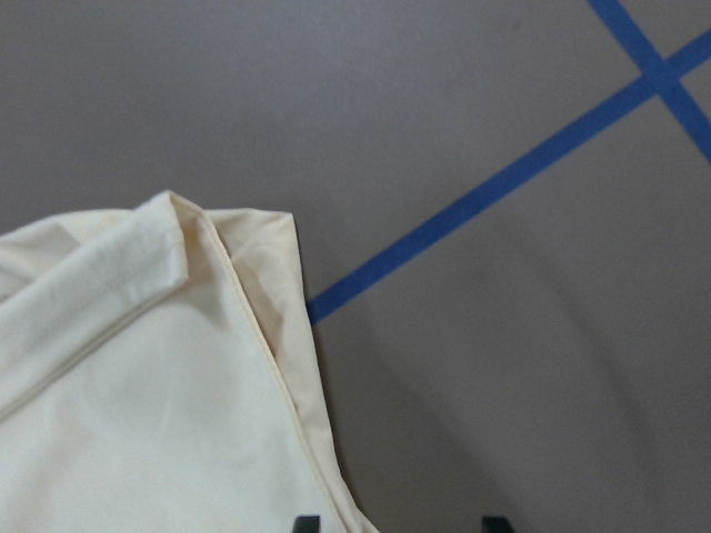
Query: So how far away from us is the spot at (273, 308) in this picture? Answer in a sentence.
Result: The z-distance from the camera to the spot at (273, 308) is 21.4 cm.
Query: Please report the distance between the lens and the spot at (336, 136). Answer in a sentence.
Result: From the lens, the spot at (336, 136) is about 22.2 cm away.
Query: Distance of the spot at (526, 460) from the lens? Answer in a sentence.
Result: The camera is separated from the spot at (526, 460) by 20.9 cm.
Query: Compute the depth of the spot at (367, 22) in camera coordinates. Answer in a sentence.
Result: In camera coordinates, the spot at (367, 22) has a depth of 22.2 cm.
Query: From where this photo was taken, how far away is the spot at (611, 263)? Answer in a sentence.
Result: As far as I can tell, the spot at (611, 263) is 20.7 cm from the camera.
